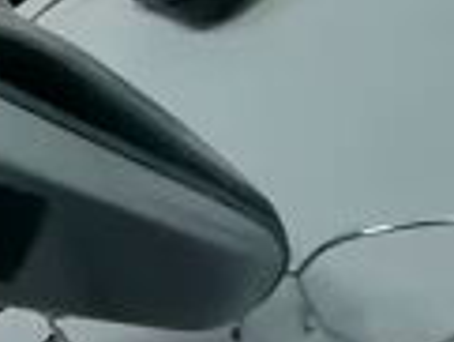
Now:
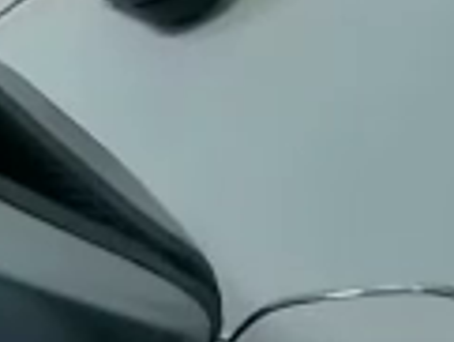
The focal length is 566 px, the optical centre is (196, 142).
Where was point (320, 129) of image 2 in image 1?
[350, 109]
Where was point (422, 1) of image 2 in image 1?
out of view
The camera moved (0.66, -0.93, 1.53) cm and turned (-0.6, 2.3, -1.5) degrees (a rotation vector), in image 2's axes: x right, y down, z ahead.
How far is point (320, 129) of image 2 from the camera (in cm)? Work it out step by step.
Match in image 1: (350, 109)
Lens distortion: small
Without the rotation = (350, 109) rotated by (0.6, -2.3, 1.5) degrees = (327, 107)
Disparity in y = 107 − 129 = -22 px
Pixels from centre = 107 − 142 = -35 px
Depth = (focal length × move down − pixels from centre × move ahead) / disparity = (566 × (-0.93) − (-35) × 1.53) / (-22) = (-526.38 − (-53.55)) / (-22) = -472.83 / (-22) = 21.5 cm
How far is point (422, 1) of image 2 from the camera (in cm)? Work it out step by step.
Match in image 1: out of view, so can't triangulate
Depth ≈ 25.7 cm
